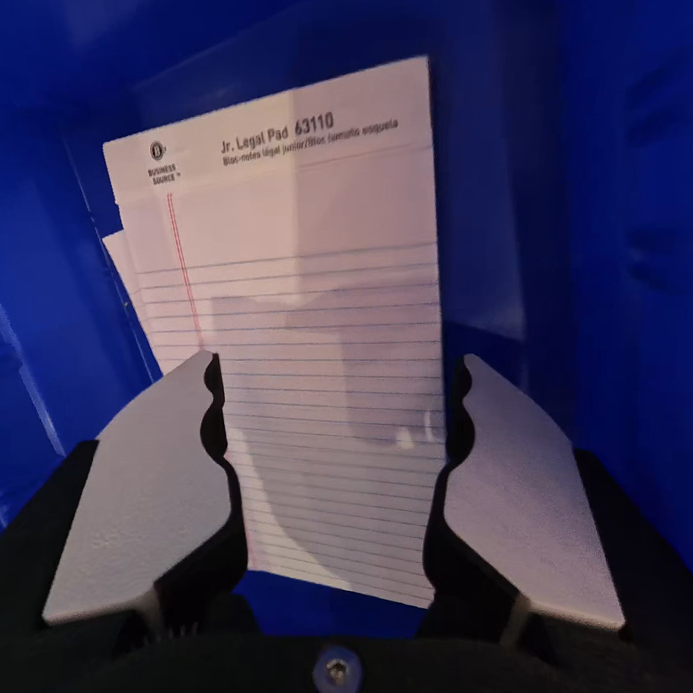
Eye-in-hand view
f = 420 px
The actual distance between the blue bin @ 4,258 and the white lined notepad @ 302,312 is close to 107 millimeters.
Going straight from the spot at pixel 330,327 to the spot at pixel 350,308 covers 11 millimeters.
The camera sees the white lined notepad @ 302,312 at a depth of 163 millimeters.
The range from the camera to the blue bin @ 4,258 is 152 millimeters.
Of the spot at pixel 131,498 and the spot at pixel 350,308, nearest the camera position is the spot at pixel 131,498.
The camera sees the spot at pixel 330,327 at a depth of 160 millimeters.
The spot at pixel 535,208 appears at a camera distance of 129 millimeters.
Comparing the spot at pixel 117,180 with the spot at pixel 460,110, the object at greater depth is the spot at pixel 117,180.
